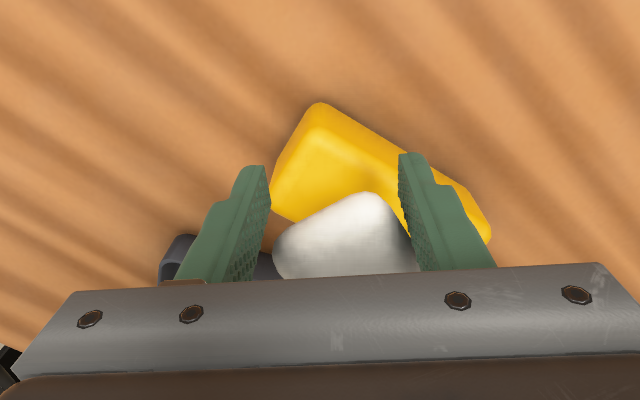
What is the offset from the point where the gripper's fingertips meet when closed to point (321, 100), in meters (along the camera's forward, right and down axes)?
(0.076, -0.004, -0.054)

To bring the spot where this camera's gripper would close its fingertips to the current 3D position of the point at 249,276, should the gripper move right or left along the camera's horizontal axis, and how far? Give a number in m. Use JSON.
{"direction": "left", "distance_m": 0.029}

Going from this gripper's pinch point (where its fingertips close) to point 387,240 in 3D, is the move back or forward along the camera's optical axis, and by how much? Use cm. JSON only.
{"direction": "back", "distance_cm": 3.5}

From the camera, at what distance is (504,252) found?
299mm

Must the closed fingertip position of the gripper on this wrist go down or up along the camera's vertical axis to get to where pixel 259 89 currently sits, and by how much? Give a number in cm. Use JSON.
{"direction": "up", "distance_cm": 6.1}

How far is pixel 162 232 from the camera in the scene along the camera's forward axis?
0.299 m

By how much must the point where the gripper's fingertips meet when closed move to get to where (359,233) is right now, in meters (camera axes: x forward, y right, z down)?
(-0.037, 0.008, 0.020)

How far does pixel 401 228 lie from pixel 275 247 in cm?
4.7

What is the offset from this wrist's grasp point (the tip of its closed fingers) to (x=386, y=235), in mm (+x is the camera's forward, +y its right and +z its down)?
(-35, 17, 21)

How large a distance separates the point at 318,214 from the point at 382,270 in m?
0.030

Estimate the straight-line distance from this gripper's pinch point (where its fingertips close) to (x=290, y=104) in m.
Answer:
0.097

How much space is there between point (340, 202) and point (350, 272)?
0.083 ft

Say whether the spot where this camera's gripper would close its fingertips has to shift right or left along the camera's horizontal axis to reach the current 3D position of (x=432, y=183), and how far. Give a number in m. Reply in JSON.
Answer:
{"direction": "right", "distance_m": 0.034}

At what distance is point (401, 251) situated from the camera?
13.3cm

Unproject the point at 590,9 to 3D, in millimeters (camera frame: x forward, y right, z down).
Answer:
(209, 150, -106)

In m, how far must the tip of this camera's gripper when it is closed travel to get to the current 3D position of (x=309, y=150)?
0.036

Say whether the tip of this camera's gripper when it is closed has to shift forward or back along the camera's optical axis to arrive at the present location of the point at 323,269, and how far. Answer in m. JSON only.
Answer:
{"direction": "back", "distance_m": 0.029}

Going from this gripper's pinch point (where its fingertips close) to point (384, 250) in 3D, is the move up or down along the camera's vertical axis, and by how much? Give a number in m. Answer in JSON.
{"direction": "down", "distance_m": 0.026}

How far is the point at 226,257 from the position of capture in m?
0.108

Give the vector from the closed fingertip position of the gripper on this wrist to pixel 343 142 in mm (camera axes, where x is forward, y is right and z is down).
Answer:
(33, 7, -21)
